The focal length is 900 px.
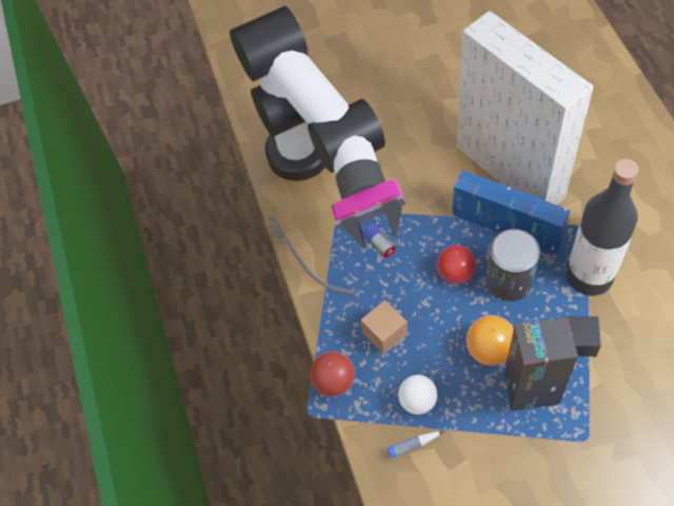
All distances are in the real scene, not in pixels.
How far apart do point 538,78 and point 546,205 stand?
0.726 ft

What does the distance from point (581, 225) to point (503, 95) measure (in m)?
0.229

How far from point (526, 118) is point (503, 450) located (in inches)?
19.45

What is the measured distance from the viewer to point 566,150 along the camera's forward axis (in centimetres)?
135.7

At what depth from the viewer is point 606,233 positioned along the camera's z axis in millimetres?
1255

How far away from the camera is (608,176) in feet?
5.006

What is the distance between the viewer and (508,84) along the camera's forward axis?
4.341 ft

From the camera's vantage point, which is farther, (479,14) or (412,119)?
(479,14)

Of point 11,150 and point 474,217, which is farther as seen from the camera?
point 11,150

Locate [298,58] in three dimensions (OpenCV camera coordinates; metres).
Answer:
(-0.059, -0.297, 1.374)

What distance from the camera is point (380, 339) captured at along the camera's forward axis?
135.9 centimetres

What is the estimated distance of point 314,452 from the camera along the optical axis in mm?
2115

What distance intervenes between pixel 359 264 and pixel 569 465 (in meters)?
0.457

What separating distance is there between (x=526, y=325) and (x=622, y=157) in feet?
1.614

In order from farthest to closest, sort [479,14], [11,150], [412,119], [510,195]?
[11,150], [479,14], [412,119], [510,195]

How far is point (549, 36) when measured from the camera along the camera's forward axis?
5.540ft

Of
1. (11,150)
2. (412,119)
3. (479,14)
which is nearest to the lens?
(412,119)

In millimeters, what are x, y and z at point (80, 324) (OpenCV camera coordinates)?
(-384, 107, 1357)

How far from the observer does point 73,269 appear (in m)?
1.437

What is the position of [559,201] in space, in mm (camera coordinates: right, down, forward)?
(376, -86, 1506)

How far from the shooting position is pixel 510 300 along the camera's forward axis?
1.418m

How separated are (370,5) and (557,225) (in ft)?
2.114

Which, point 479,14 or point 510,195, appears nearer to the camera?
point 510,195
